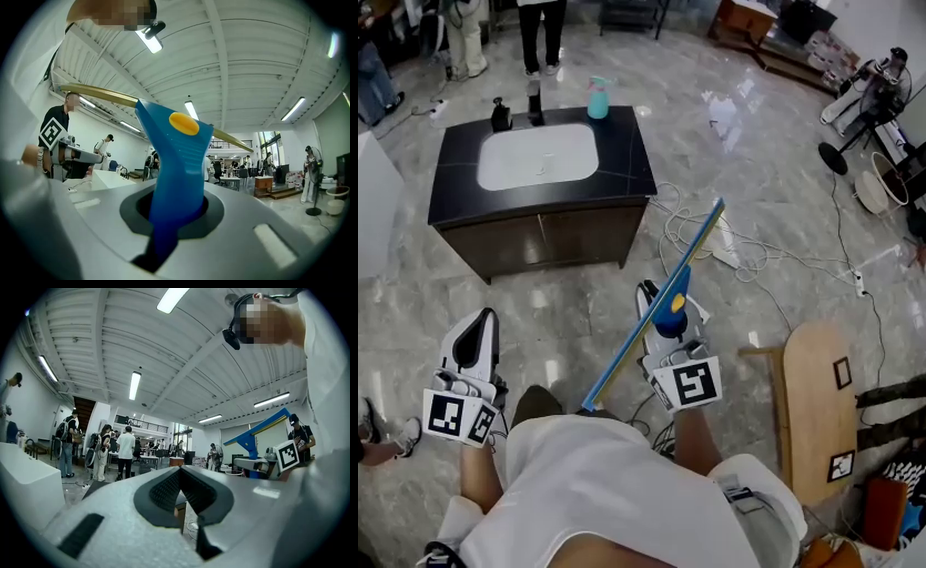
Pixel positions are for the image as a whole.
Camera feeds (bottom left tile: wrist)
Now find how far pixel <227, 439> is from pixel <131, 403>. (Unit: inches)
206.7 inches
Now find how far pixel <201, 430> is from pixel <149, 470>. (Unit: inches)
151.3 inches
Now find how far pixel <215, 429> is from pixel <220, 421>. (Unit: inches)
22.0 inches
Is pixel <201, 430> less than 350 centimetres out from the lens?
No
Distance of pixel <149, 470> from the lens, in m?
3.115 metres
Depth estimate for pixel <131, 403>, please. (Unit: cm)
330.0 centimetres
